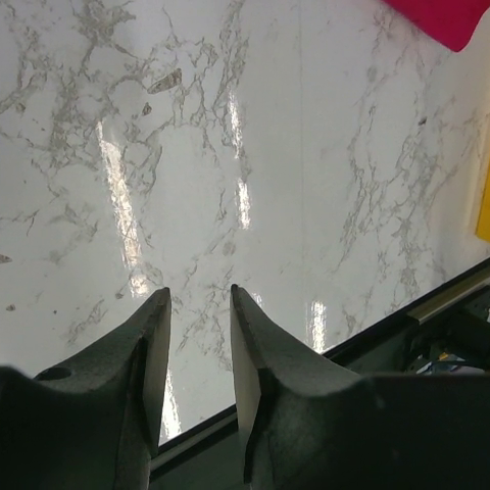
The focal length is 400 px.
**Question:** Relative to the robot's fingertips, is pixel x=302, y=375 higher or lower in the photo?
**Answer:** In the photo, pixel x=302, y=375 appears lower than the robot's fingertips.

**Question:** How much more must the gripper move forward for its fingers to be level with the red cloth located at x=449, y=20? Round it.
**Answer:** Close to 30 centimetres.

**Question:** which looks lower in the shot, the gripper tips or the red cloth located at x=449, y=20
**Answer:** The gripper tips are lower in the shot.

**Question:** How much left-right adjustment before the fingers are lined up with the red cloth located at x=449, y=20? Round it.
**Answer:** From here, 22 centimetres right.

